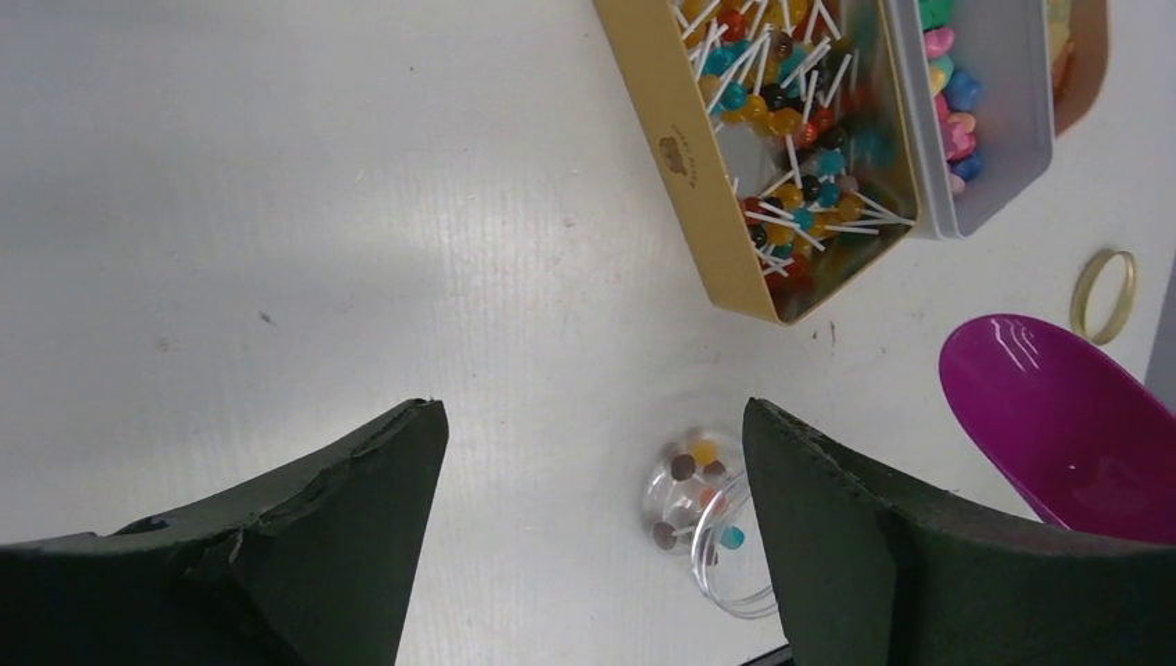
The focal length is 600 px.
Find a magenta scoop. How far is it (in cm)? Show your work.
Pixel: (1071, 429)
Edges: (1018, 488), (1125, 372)
Size in the image = √((1125 − 1018)² + (488 − 372)²) = 158 px
True size ≈ 5.8 cm
Distance = focal length × true size ÷ size in the image = 600 × 5.8 ÷ 158 = 22.0 cm
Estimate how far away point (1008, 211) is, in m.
0.448
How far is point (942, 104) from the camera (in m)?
0.363
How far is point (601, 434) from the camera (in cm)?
31.9
